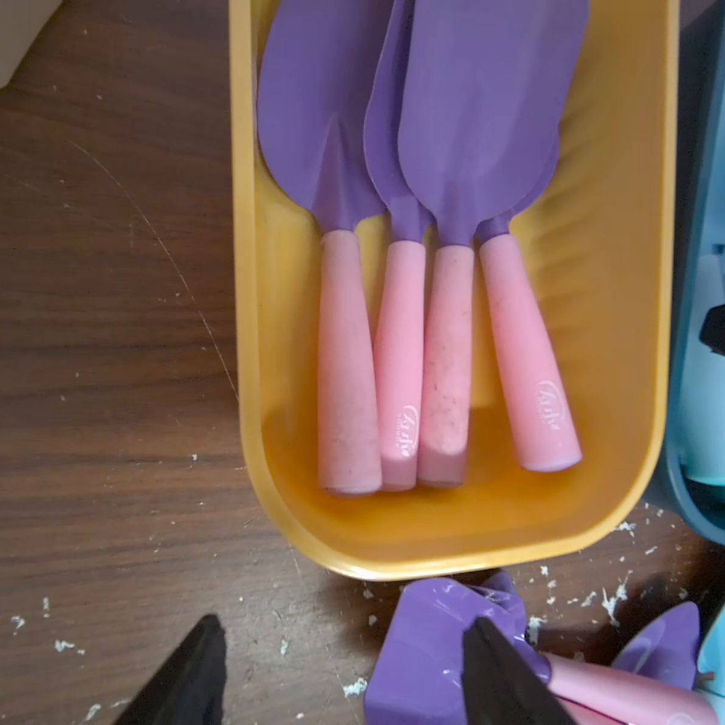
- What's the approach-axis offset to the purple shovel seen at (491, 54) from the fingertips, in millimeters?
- 150mm.
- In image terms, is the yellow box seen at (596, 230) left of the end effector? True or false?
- False.
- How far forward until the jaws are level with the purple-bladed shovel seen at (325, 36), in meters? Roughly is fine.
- 0.15m.
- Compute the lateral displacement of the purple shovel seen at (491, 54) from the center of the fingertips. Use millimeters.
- Right 65mm.
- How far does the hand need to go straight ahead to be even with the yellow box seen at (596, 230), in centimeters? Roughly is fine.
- 13cm.
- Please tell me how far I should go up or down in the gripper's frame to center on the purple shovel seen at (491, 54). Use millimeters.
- Up 126mm.
